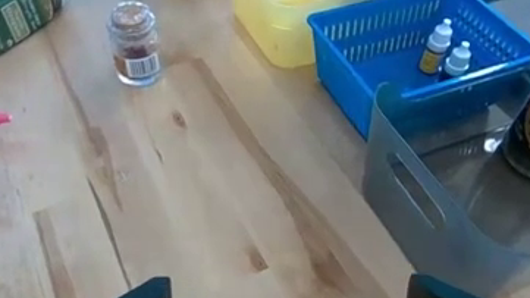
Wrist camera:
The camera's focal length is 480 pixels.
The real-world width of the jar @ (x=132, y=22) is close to 4 centimeters.
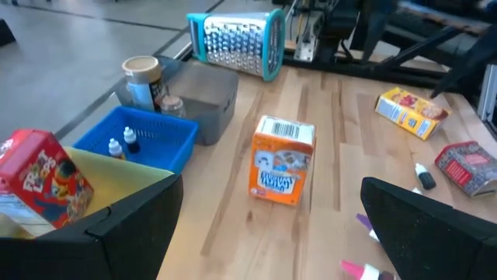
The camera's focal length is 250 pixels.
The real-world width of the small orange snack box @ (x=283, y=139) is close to 7 centimeters.
